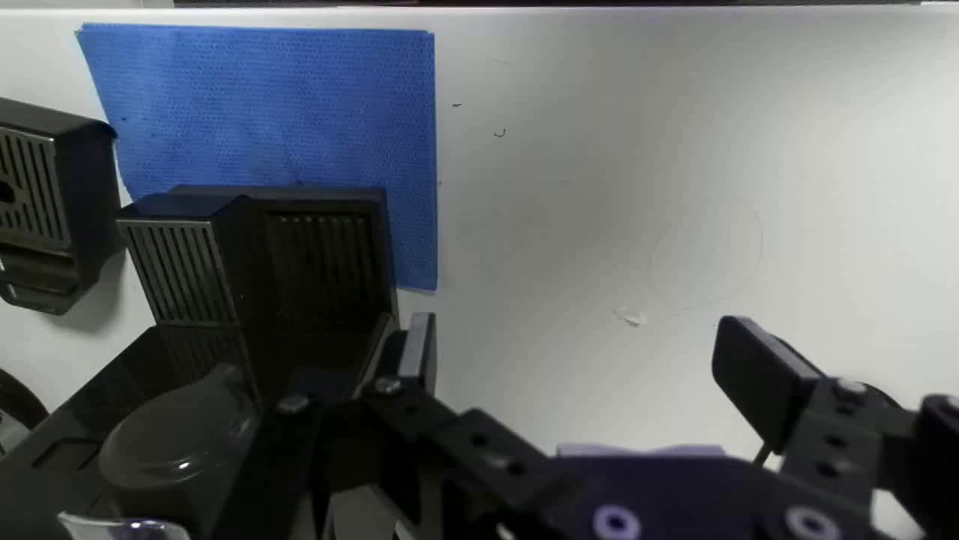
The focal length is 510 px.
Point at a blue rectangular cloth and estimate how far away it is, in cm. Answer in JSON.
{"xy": [278, 105], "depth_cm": 37.8}
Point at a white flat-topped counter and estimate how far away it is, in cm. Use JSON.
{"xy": [569, 188], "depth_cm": 38.5}
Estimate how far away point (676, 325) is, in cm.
43.0
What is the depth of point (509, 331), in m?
0.45
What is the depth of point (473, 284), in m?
0.43
